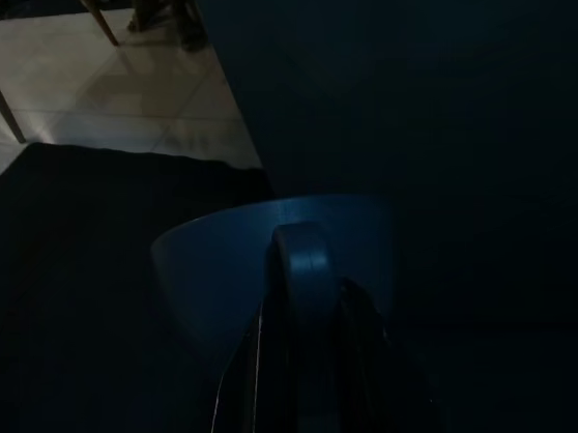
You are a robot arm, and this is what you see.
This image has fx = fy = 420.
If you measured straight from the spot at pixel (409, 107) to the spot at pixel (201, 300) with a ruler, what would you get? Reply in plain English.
In the real scene, the spot at pixel (409, 107) and the spot at pixel (201, 300) are separated by 37.8 centimeters, point to point.
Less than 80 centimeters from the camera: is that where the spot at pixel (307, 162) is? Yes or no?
yes
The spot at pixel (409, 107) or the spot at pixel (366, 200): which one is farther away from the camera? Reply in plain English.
Comparing the spot at pixel (409, 107) with the spot at pixel (366, 200), the object at greater depth is the spot at pixel (409, 107).
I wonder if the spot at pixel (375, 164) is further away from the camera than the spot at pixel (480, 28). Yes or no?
yes
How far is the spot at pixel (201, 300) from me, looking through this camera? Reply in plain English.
Seen from the camera, the spot at pixel (201, 300) lies at a depth of 11.6 centimeters.
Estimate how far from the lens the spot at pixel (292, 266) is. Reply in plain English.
The z-distance from the camera to the spot at pixel (292, 266) is 9.0 centimeters.
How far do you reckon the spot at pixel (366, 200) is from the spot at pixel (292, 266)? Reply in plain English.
The 3D distance between the spot at pixel (366, 200) and the spot at pixel (292, 266) comes to 4.8 centimeters.
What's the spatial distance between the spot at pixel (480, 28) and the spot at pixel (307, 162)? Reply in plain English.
The distance of the spot at pixel (480, 28) from the spot at pixel (307, 162) is about 23.0 centimeters.
